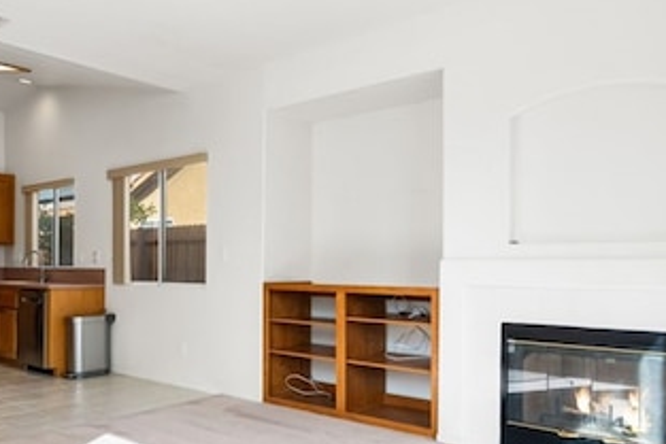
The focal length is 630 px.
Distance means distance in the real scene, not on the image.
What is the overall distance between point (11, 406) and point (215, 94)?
10.3 feet

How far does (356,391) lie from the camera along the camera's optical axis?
4652mm

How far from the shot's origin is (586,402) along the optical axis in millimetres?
3622

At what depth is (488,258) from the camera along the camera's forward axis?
3.96 metres

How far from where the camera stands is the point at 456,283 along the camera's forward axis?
4040 millimetres

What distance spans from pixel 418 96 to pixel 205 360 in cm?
289

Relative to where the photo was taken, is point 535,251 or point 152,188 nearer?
point 535,251

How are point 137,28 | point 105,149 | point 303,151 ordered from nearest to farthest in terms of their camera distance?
point 137,28 < point 303,151 < point 105,149

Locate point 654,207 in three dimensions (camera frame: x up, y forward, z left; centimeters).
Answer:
(6, 355, -169)

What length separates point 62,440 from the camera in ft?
12.2

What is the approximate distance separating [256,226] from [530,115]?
2327 mm

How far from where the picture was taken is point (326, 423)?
14.4 ft

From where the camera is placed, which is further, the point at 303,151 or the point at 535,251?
the point at 303,151

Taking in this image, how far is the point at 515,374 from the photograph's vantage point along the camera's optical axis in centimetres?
383

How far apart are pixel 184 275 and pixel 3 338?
8.57 ft

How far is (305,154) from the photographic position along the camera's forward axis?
559 cm

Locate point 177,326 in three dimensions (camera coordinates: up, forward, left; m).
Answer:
(-1.00, 5.80, 1.49)

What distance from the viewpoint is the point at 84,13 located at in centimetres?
419

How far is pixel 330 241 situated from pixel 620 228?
2.43 metres

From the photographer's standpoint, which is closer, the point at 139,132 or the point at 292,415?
the point at 292,415

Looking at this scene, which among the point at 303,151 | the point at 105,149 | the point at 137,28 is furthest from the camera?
the point at 105,149

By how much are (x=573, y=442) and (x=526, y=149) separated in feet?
5.65

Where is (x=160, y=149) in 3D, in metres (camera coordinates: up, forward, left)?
(0.69, 6.06, 1.70)
